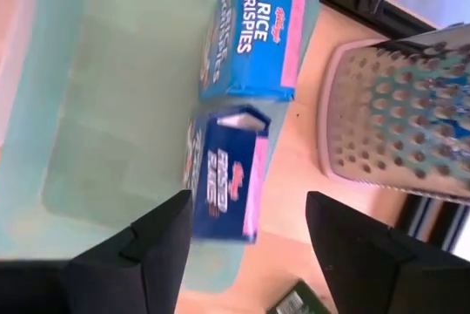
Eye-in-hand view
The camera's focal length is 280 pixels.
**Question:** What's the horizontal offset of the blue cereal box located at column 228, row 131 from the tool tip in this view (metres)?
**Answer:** Roughly 0.009 metres left.

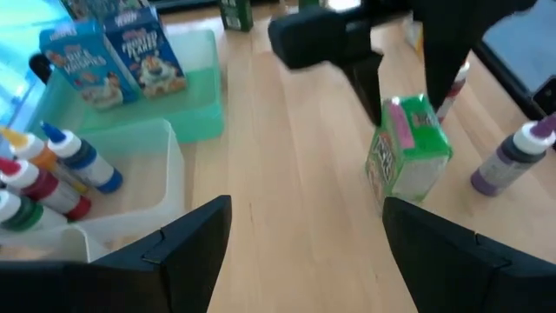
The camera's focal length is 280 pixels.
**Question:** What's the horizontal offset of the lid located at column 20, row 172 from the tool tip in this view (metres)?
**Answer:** Roughly 0.277 metres left.

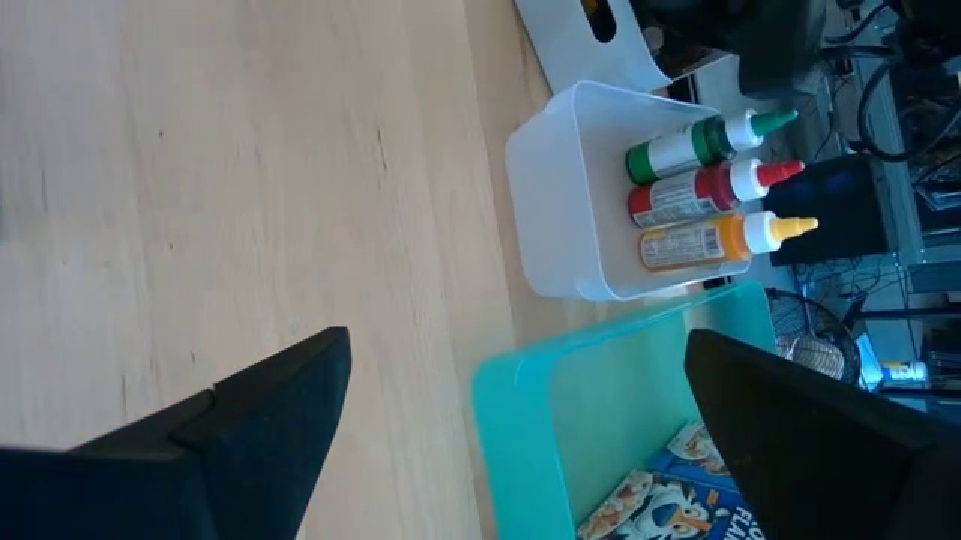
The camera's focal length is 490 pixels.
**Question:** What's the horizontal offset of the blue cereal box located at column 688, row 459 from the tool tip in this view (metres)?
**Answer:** Roughly 0.141 metres right.

